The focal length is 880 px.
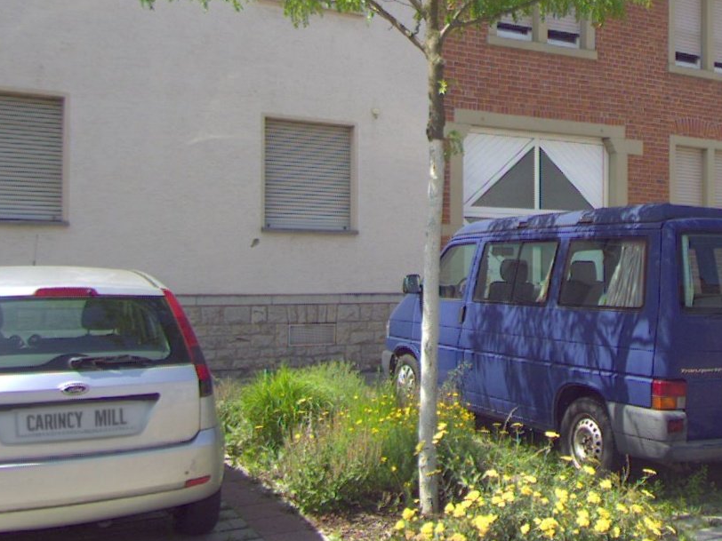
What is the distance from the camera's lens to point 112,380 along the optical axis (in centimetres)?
442

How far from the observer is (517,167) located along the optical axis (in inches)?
552

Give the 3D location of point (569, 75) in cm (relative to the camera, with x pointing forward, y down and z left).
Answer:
(1425, -311, -348)

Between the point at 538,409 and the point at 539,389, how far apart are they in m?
0.14

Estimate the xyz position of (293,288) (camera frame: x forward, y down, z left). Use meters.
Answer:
(12.16, 0.23, 0.89)

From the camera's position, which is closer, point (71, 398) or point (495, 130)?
point (71, 398)

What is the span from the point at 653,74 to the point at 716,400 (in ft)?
34.8

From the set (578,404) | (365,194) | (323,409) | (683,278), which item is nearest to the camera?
(683,278)

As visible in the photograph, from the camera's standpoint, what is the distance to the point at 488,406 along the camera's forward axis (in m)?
7.29

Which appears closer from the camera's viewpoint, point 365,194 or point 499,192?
point 365,194

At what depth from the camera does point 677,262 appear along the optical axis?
562cm

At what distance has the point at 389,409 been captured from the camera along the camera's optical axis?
5.98 meters

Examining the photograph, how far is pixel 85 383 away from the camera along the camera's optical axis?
14.2 ft

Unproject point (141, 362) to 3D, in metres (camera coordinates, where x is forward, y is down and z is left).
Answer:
(4.55, 0.45, 1.08)

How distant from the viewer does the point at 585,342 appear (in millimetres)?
6011

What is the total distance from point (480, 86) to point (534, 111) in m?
1.08

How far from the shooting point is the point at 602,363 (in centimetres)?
590

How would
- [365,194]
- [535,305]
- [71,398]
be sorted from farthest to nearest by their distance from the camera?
[365,194]
[535,305]
[71,398]

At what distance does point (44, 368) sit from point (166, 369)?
1.84 feet

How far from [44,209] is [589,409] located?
7.53 meters

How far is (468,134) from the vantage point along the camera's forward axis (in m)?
13.7

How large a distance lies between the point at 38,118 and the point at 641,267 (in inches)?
313

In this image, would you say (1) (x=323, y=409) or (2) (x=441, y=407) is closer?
(2) (x=441, y=407)
